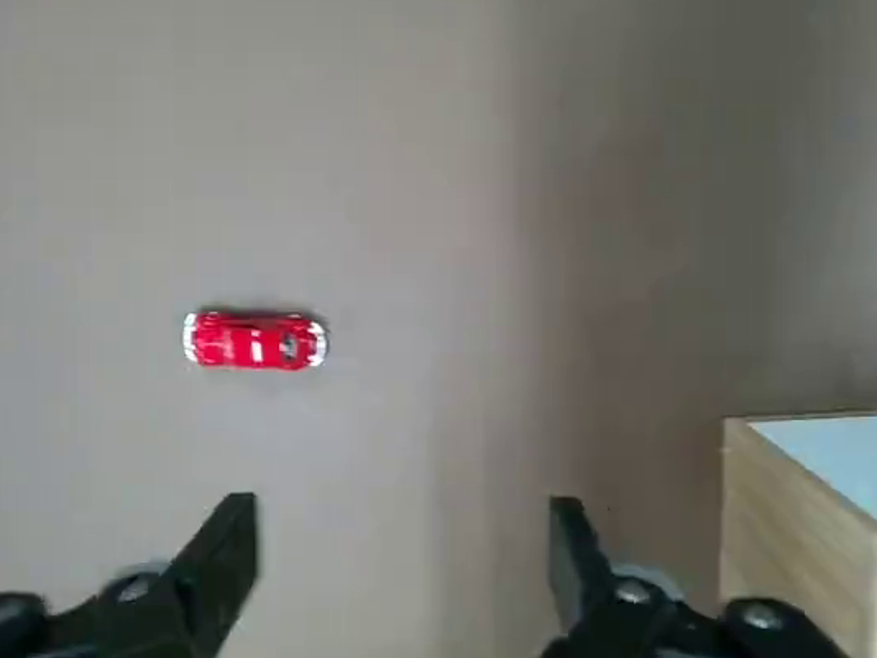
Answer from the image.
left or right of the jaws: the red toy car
left
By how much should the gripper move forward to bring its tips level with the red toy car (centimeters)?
37.7 cm
